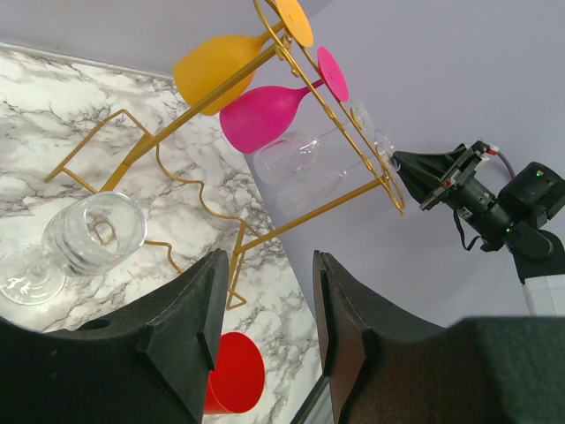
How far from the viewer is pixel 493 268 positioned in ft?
2.125

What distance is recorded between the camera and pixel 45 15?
17.94 inches

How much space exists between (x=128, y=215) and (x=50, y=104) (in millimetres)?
295

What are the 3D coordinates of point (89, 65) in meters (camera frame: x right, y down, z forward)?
(-0.318, -0.244, 0.556)

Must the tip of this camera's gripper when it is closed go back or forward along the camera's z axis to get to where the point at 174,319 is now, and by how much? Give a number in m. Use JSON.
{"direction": "back", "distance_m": 0.067}

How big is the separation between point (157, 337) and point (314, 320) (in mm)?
790

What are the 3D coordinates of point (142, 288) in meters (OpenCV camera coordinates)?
(-0.205, 0.103, 0.494)

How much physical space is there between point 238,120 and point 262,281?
35.9 centimetres

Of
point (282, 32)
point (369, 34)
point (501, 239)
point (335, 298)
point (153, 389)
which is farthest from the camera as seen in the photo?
point (369, 34)

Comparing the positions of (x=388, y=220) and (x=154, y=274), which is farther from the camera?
(x=388, y=220)

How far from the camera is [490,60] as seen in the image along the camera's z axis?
0.588m

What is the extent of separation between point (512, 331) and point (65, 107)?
1.965 feet

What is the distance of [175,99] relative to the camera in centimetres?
69.8

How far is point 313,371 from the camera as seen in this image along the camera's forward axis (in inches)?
29.53

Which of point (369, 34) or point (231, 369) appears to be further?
point (369, 34)

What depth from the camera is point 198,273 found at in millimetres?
112

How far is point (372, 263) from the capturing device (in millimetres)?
762

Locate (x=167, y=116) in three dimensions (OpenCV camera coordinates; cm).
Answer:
(-22.7, -19.2, 66.2)

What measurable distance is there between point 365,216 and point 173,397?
27.52 inches

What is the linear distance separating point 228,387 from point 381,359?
0.376 metres

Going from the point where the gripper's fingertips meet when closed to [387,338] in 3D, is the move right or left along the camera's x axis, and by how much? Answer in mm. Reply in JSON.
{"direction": "right", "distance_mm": 23}

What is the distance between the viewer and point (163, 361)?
2.98 inches

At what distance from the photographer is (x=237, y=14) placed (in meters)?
0.623

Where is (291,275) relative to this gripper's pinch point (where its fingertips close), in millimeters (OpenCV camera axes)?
(22, 119, 666)

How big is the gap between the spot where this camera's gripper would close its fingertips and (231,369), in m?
0.294

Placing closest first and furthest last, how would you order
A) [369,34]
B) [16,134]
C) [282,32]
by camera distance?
[282,32] < [16,134] < [369,34]
